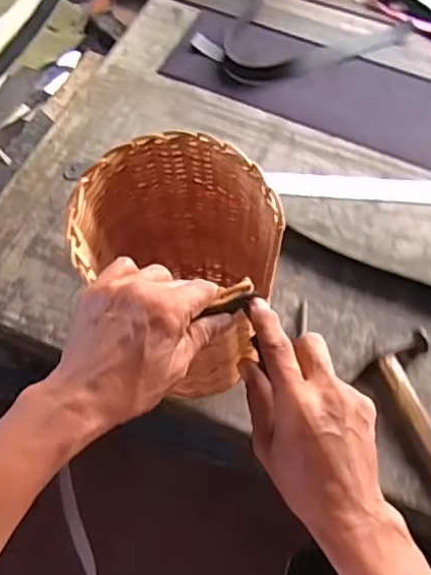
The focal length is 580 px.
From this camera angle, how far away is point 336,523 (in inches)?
13.40

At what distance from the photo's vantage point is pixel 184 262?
0.638m

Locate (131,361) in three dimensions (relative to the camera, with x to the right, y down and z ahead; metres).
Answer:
(-0.049, 0.044, 0.339)

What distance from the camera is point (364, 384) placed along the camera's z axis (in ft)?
2.168

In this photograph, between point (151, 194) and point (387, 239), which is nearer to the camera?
point (151, 194)

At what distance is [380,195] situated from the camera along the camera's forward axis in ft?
2.711

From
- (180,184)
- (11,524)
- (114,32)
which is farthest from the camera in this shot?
(114,32)

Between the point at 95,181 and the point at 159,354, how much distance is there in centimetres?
16.9

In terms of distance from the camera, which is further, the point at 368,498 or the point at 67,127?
the point at 67,127

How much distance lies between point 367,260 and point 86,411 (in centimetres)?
53.2

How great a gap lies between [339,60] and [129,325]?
0.758 metres

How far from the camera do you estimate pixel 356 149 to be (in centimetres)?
87.1

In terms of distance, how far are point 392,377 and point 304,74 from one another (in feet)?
1.697

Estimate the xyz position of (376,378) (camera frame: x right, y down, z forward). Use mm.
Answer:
(182, 105, 657)

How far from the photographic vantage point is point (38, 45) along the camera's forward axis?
1.019 meters

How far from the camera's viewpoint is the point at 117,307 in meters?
0.353

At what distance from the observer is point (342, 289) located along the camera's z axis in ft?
2.460

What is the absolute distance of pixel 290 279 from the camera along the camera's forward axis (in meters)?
0.757

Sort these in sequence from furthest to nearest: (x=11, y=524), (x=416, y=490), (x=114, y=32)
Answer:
(x=114, y=32)
(x=416, y=490)
(x=11, y=524)

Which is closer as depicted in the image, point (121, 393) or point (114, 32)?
point (121, 393)

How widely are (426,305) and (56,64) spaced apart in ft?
2.258

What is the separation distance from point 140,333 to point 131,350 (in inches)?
0.44

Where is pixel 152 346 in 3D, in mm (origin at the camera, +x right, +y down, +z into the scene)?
(-37, 36, 342)
